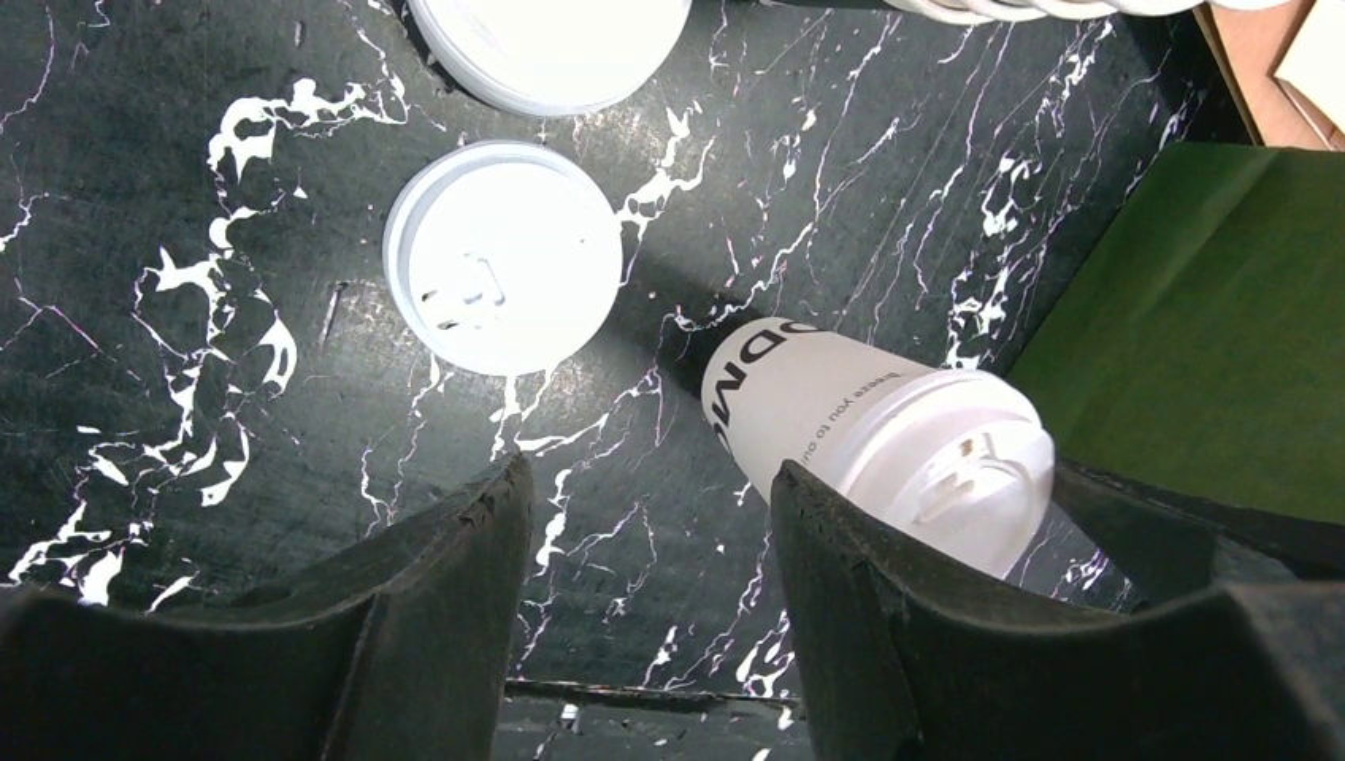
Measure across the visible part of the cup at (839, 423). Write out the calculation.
Physical size: about 13.8 cm
Edge pixels: (705, 378), (1049, 494)
Size in the image = sqrt((1049 - 705)^2 + (494 - 378)^2) = 363 px
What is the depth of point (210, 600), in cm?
27.1
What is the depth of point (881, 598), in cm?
7.7
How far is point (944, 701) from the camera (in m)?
0.060
